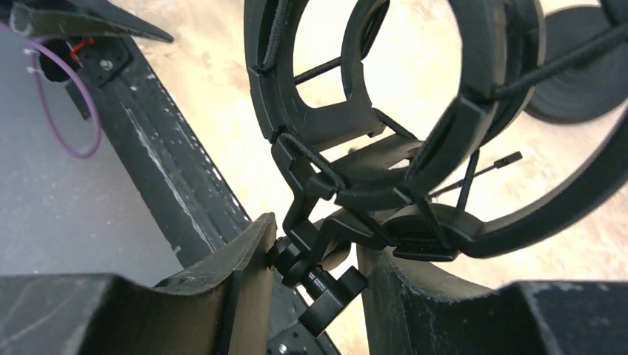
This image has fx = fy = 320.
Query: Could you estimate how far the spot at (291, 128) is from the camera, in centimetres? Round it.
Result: Approximately 11 centimetres.
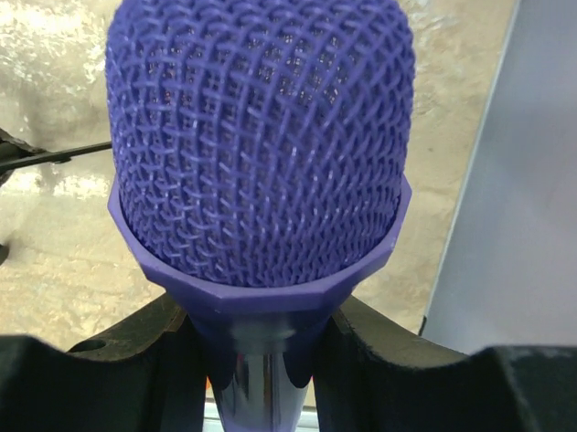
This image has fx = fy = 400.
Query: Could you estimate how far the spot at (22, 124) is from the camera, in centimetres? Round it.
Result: Approximately 25 centimetres.
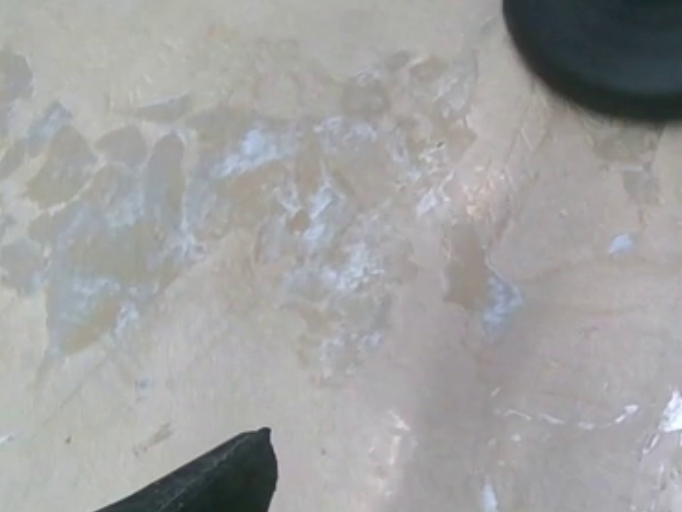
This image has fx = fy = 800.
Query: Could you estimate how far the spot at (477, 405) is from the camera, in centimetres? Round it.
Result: Approximately 25 centimetres.
